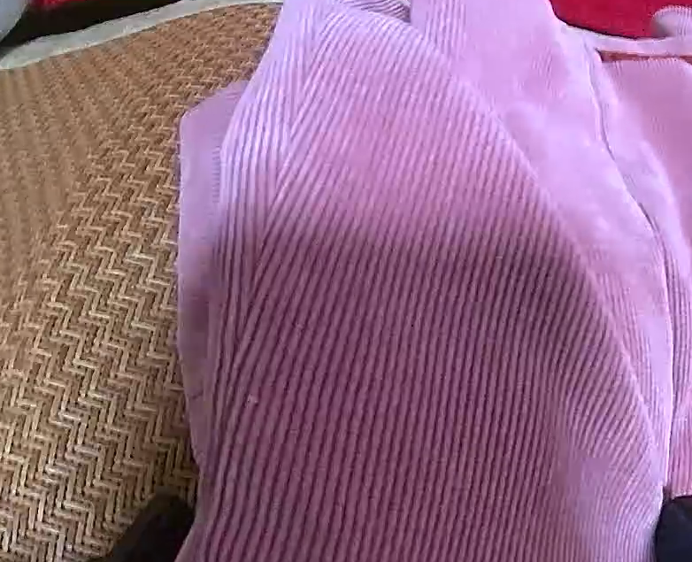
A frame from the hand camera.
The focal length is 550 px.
Input: how far away is point (601, 535) from the camera in this shot
(in centimetres) Return JSON.
Output: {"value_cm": 8.5}
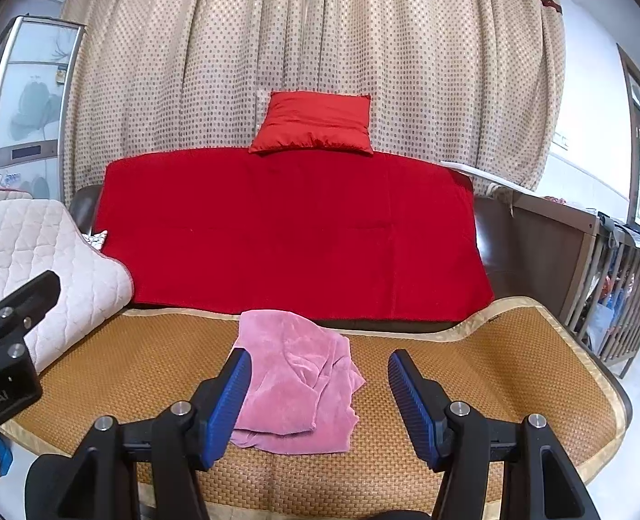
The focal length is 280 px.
Input: how far away is point (455, 337) from the camera in this shot
(in centimetres) Return JSON.
Output: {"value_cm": 71.9}
